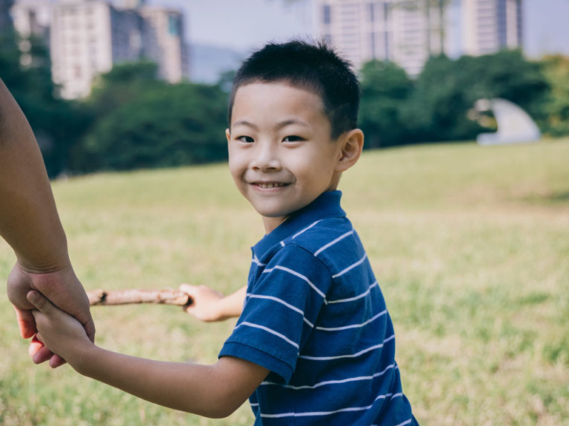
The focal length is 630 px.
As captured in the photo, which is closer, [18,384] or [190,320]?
[18,384]

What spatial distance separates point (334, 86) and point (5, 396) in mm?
2259

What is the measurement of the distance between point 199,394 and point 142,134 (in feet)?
111

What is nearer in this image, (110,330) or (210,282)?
(110,330)

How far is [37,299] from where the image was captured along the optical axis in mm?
1174

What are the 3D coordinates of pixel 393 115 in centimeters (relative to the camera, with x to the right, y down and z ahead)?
(585, -527, 3420)

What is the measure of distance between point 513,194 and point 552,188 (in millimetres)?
880

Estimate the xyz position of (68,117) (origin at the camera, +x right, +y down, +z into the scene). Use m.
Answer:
(-11.26, -5.00, 32.47)

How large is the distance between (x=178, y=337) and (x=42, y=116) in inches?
1098

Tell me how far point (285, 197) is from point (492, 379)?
2.20m

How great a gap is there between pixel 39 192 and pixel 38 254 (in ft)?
0.40

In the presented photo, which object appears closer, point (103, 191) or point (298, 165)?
point (298, 165)

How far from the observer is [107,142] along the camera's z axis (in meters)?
33.1

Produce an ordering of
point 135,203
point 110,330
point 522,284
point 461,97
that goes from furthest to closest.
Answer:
point 461,97 → point 135,203 → point 522,284 → point 110,330

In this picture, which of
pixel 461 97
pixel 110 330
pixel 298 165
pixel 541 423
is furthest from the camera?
pixel 461 97

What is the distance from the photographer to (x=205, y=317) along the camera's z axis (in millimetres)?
1657

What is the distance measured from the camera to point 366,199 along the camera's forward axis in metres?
12.3

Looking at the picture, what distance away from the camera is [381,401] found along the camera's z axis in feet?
4.16

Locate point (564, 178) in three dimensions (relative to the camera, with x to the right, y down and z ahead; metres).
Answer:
(5.80, -0.71, 13.37)

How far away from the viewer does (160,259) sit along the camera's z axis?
562cm

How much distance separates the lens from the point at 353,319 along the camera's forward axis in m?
1.22

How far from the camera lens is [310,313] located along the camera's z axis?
1155mm

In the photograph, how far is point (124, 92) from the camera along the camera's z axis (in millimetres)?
40018
